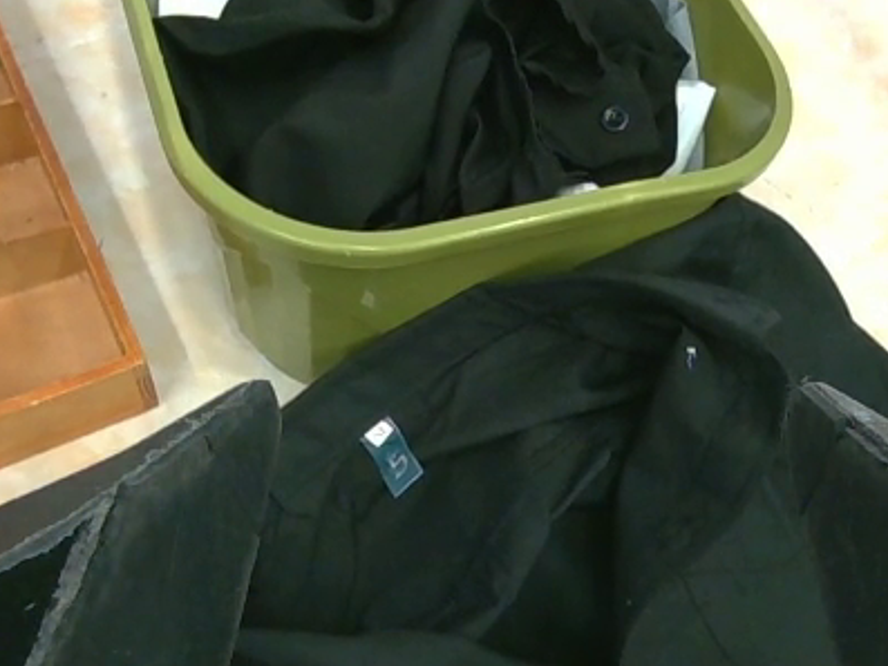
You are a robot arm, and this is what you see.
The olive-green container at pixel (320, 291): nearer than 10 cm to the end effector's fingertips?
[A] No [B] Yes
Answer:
[A] No
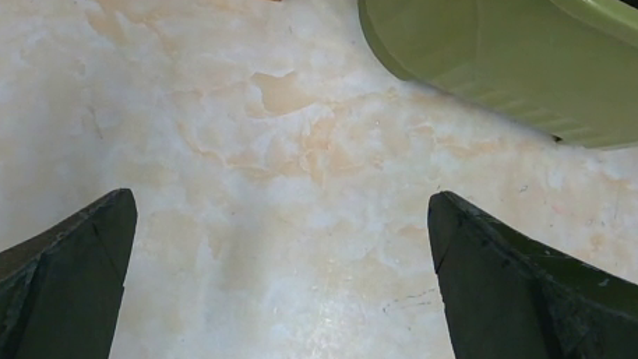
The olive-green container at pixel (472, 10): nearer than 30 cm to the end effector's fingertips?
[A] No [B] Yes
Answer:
[B] Yes
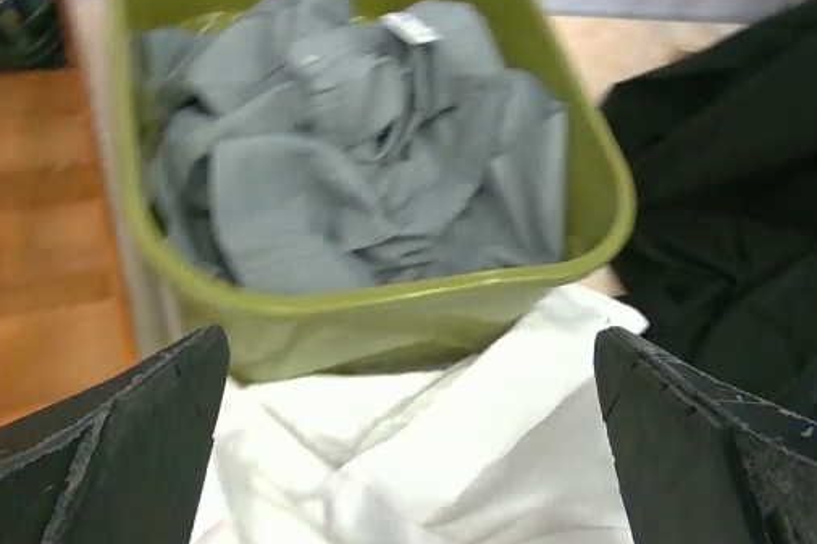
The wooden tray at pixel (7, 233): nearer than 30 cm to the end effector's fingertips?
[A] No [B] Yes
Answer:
[A] No
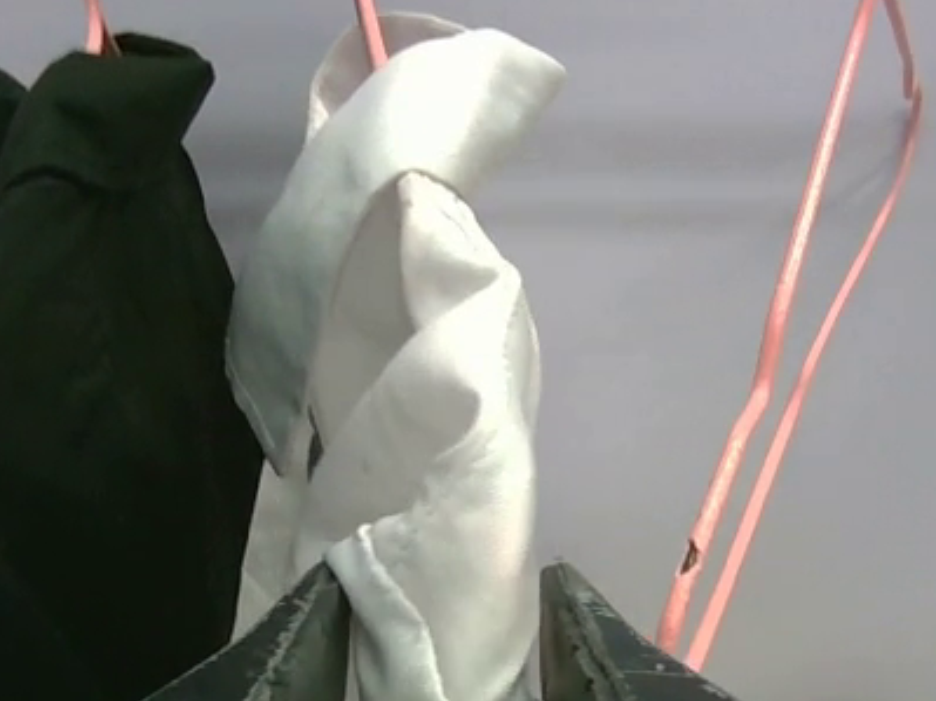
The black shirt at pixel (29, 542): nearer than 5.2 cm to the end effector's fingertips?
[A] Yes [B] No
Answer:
[B] No
